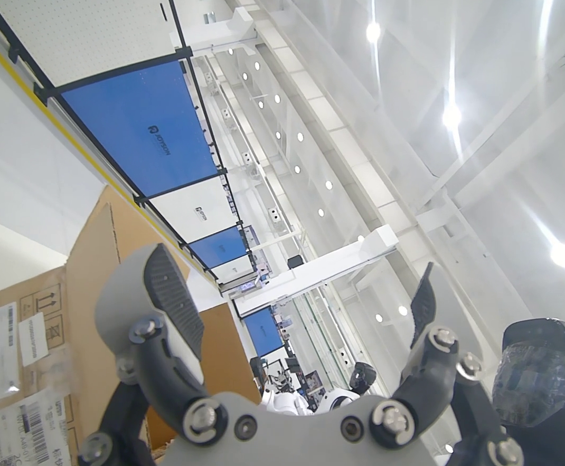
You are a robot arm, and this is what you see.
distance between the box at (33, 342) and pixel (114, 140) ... 2826 millimeters
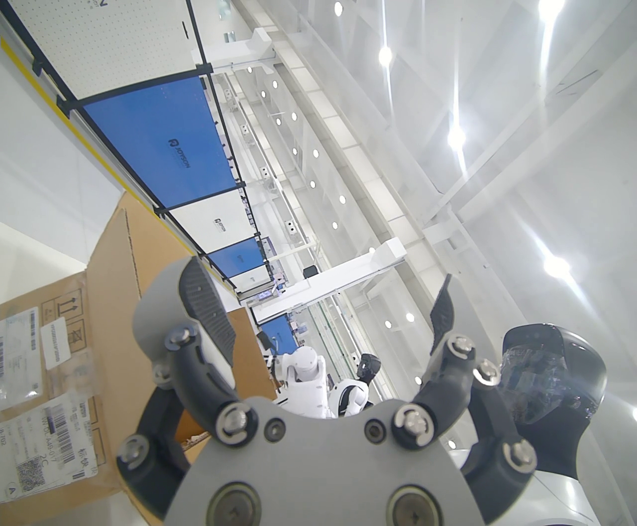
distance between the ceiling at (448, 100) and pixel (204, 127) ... 4490 millimeters
